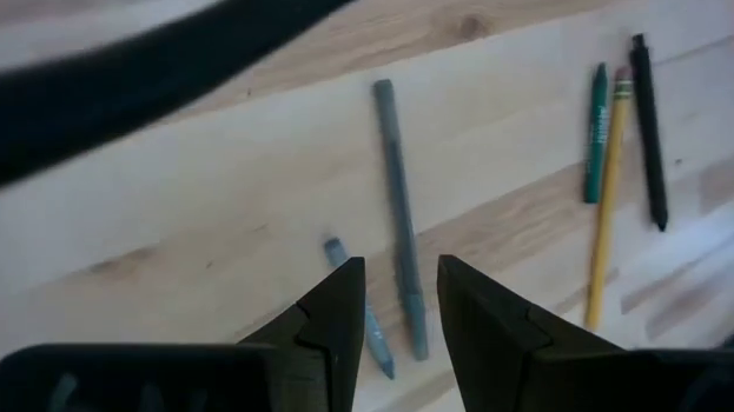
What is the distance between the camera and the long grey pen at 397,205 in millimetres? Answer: 196
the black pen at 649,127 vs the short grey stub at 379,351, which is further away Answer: black pen
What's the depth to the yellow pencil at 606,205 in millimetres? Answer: 257
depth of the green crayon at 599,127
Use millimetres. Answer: 236
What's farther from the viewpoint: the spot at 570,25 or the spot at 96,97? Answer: spot at 570,25
